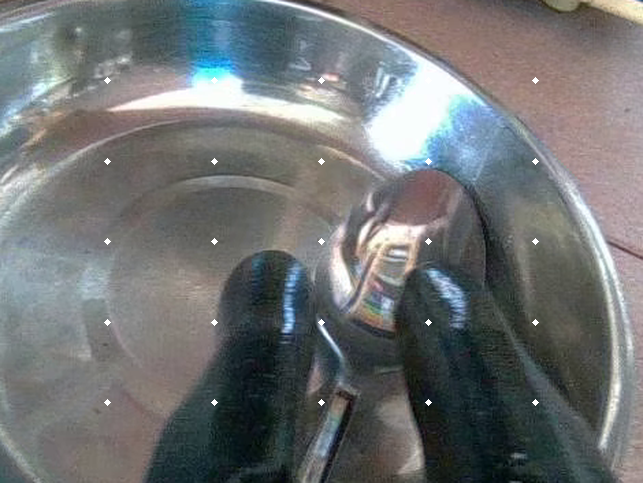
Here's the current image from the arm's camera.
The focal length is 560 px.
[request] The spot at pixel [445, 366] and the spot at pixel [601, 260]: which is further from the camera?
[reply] the spot at pixel [601, 260]
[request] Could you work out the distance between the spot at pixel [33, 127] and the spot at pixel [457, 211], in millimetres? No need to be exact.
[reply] approximately 113 mm
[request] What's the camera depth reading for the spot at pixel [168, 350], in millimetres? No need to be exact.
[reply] approximately 129 mm
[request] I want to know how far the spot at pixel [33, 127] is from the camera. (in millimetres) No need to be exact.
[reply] approximately 146 mm
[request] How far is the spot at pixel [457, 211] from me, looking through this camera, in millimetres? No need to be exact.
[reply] approximately 141 mm
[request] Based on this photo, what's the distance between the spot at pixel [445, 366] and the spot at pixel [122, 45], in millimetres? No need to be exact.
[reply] approximately 129 mm
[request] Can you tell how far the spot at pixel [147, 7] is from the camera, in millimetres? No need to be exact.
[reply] approximately 151 mm
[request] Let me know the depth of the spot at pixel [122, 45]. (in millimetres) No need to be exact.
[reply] approximately 153 mm
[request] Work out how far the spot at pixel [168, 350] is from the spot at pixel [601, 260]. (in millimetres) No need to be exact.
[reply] approximately 106 mm
